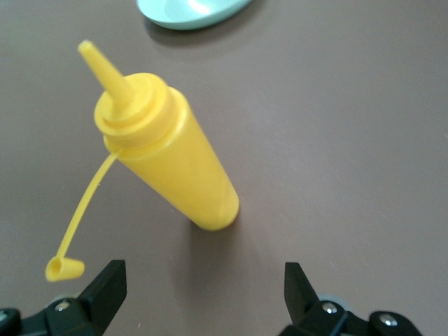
[INFO] EE-frame vertical error the bottle at (169, 157): 69 mm up.
[INFO] the bottle at (169, 157) left-right relation to gripper: Left.
